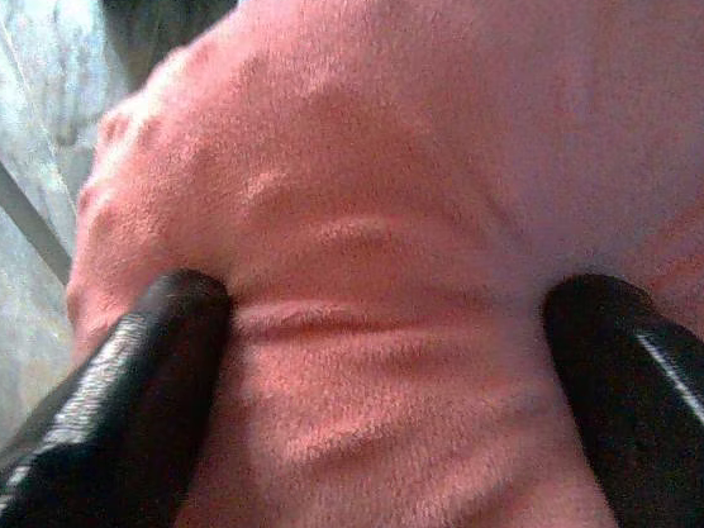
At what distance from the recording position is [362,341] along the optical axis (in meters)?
0.08

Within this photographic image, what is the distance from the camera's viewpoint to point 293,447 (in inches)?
3.05

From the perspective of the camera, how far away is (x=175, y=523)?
0.252 ft

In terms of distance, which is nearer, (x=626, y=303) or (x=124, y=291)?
(x=626, y=303)

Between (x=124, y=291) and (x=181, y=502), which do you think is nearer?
(x=181, y=502)

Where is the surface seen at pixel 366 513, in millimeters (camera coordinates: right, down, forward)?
(2, 36, 73)

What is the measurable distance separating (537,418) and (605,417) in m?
0.01

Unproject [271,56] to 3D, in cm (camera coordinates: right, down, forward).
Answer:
(-1.5, -3.8, 9.5)

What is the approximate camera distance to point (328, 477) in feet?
0.24

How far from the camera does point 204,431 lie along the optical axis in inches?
3.31

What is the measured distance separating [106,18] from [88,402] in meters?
0.72

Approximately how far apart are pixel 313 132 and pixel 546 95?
0.132ft

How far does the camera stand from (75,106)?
24.32 inches

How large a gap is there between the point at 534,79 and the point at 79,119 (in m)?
0.65

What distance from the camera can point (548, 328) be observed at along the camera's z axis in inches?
3.77

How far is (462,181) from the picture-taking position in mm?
88

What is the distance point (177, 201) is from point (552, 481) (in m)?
0.08

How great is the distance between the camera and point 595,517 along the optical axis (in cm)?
7.2

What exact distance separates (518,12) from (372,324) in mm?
57

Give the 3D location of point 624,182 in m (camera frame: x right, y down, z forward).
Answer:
(0.048, -0.014, 0.090)
